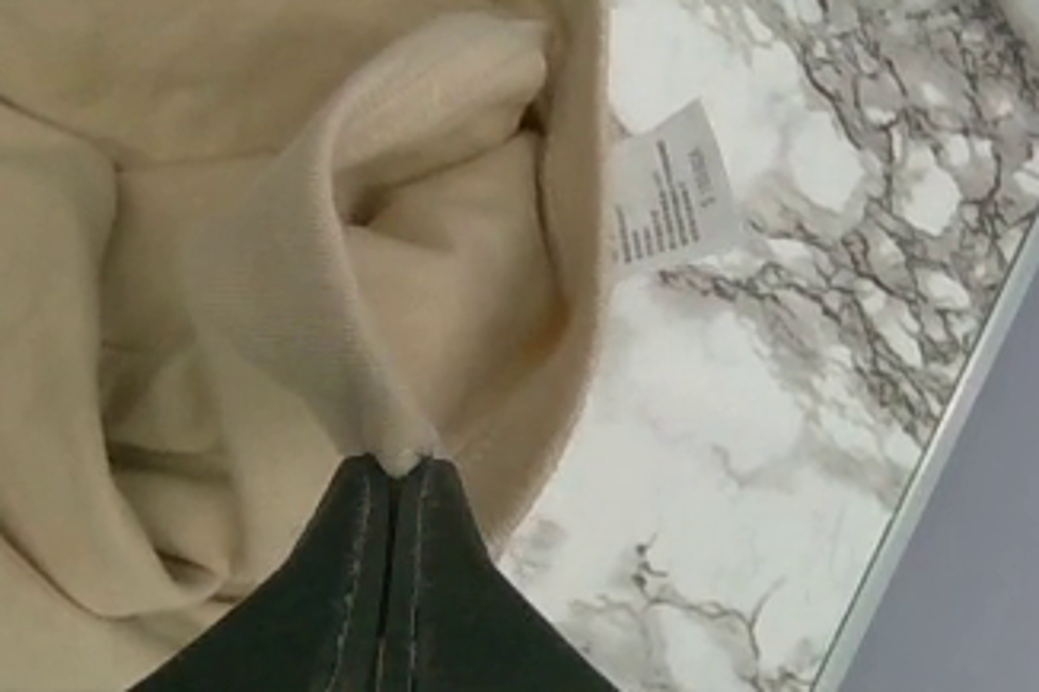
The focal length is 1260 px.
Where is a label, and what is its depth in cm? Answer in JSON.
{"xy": [677, 205], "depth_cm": 35.7}
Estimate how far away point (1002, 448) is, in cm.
45.7
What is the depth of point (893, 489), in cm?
42.1
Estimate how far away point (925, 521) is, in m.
0.457
